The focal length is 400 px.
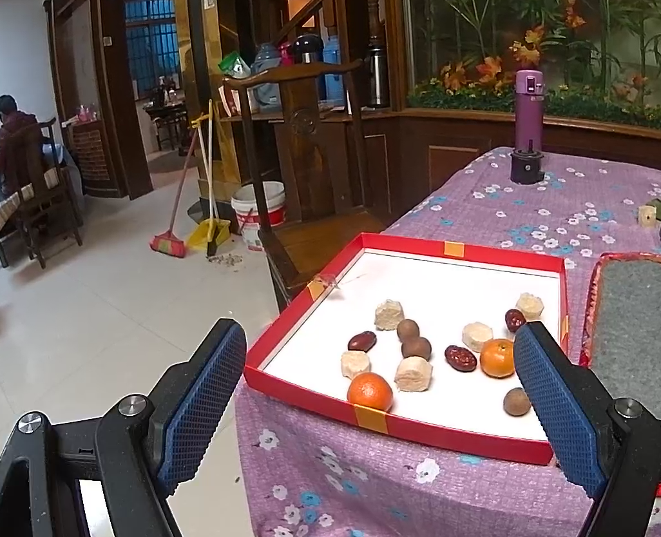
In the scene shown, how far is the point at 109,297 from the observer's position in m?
1.979

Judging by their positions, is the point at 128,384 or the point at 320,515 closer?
the point at 320,515

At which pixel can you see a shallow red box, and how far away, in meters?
(403, 427), 0.268 meters

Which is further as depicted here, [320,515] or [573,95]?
[573,95]

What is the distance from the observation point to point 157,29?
14.422ft

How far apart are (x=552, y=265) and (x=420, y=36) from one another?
150.5 cm

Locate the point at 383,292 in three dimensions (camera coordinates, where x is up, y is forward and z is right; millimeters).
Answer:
(-27, 440, 58)

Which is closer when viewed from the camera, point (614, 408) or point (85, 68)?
point (614, 408)

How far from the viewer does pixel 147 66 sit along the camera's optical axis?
448.4cm

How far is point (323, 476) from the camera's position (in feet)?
1.196

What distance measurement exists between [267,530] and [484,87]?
1650 mm

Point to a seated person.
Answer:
[15, 141]

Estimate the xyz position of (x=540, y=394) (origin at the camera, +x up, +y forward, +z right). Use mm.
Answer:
(-34, 87, 52)

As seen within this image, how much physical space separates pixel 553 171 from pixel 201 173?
7.213 feet

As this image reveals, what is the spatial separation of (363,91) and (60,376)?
1.944 metres

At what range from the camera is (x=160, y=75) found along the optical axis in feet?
15.384

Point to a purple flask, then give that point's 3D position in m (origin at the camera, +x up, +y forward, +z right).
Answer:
(527, 115), at (0.319, 0.715, 0.410)

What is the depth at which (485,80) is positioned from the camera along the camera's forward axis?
55.51 inches

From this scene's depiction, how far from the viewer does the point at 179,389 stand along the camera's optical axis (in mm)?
86

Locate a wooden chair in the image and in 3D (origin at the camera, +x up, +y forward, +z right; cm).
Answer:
(307, 191), at (25.3, 130.1, -7.8)

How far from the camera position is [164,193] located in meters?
3.468
